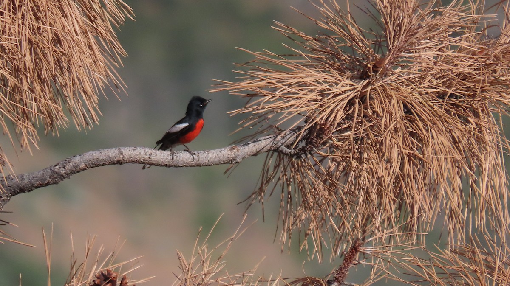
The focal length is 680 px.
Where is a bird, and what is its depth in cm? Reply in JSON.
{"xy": [184, 127], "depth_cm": 90.4}
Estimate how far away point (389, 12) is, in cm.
58.8
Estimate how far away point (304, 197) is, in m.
0.63
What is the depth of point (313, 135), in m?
0.58
